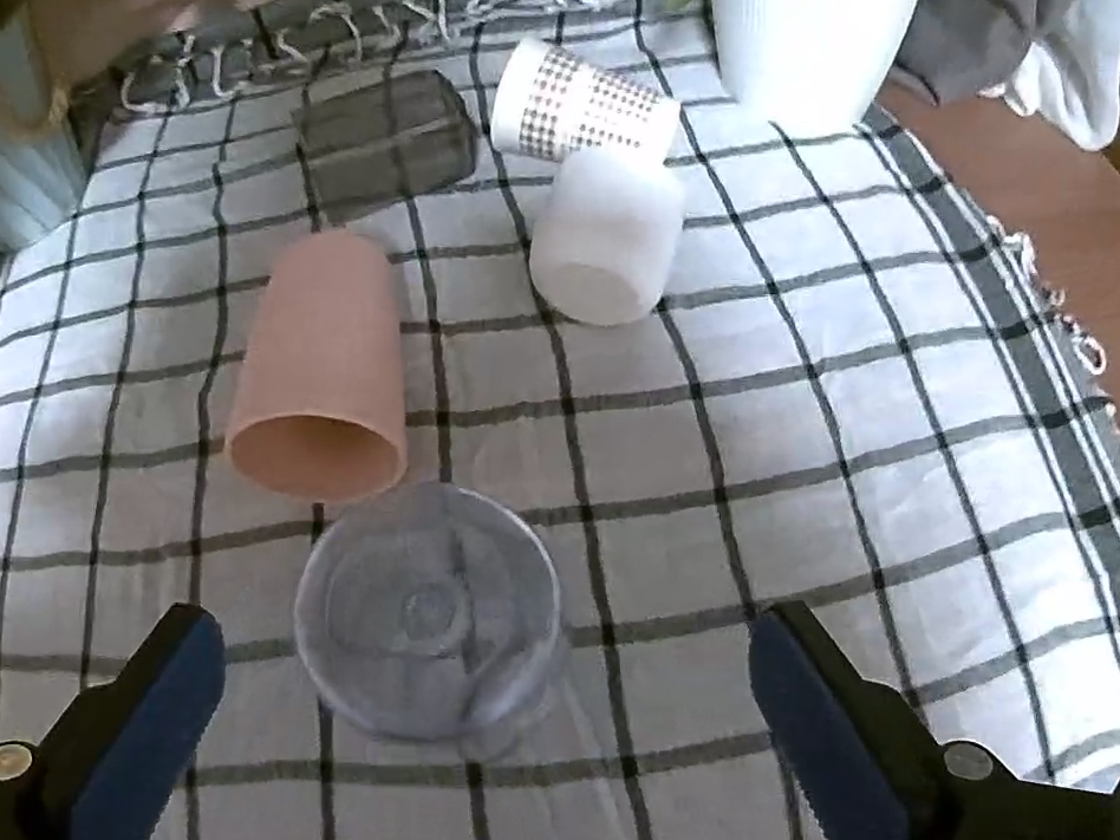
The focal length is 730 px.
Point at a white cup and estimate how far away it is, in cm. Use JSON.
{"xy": [609, 225], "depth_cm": 31.1}
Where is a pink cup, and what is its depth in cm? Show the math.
Pixel: (327, 278)
Edges: (304, 239), (319, 501)
Size in the image = sqrt((319 - 304)^2 + (501 - 239)^2) = 262 px
True size: about 11.9 cm
Distance = focal length * true size / size in the image = 730 * 11.9 / 262 = 33.2 cm
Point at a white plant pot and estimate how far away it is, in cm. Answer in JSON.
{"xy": [813, 0], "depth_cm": 32.7}
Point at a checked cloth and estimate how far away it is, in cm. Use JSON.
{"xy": [859, 416], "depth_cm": 30.8}
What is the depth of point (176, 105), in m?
0.514
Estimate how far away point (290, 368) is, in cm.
27.6
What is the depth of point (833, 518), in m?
0.285
